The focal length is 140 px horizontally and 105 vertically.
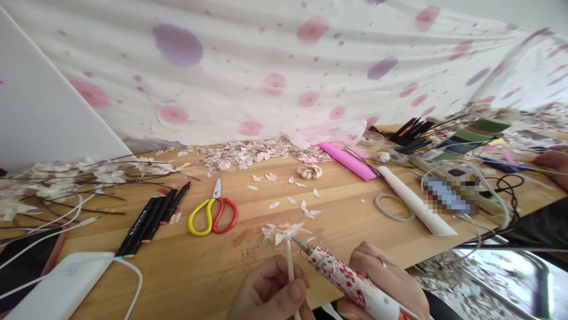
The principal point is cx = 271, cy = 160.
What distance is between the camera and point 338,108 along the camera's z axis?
0.59 meters

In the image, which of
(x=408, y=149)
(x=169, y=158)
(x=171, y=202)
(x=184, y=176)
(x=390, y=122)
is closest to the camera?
(x=171, y=202)

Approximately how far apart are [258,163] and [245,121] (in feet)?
0.71

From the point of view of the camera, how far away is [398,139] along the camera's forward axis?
0.69m

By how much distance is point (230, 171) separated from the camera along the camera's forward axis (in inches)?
17.78

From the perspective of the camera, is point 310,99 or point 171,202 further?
point 310,99

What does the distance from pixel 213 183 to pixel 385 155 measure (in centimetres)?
61.5

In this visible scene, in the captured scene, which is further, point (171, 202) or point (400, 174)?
point (400, 174)

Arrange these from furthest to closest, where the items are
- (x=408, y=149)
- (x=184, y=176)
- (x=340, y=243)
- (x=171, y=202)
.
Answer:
1. (x=408, y=149)
2. (x=184, y=176)
3. (x=171, y=202)
4. (x=340, y=243)

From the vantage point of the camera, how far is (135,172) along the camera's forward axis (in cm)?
40.6

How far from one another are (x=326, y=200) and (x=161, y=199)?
425 mm

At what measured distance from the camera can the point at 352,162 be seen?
506 millimetres

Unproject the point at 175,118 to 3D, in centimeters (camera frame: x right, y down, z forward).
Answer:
(-30.1, -17.7, 44.0)

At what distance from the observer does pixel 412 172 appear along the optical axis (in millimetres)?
515

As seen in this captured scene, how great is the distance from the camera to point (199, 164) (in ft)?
1.52

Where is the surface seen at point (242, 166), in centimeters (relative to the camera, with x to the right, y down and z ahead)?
(-9.7, 2.5, 47.1)

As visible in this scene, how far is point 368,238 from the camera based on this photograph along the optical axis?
313 millimetres

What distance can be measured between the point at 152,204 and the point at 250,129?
1.388ft

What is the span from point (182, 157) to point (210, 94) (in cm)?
28.6

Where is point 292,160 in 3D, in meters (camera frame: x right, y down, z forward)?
(0.077, -0.002, 0.512)

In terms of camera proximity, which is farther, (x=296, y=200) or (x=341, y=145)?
(x=341, y=145)

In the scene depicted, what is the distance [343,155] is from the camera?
0.53 meters

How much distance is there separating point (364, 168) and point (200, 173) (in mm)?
536
